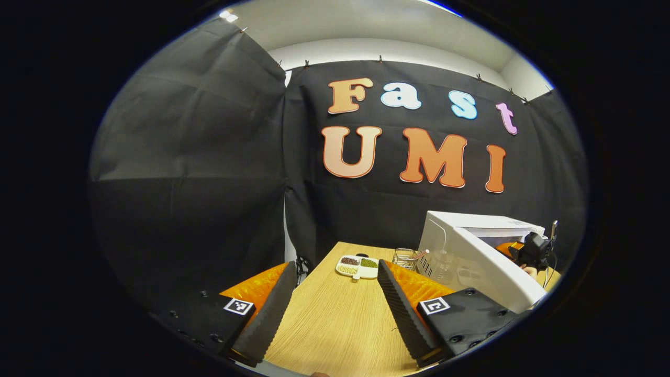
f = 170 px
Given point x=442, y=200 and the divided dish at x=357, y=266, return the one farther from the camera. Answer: Point x=442, y=200.
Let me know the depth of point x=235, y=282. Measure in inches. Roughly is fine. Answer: 23 inches.
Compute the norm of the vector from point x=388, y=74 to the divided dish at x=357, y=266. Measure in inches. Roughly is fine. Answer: 49 inches.
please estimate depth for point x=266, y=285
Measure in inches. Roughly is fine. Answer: 4 inches.
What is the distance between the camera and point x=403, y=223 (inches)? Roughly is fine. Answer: 32 inches.
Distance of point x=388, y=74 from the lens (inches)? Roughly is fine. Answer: 32 inches.
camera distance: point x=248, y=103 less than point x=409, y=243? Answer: Yep.
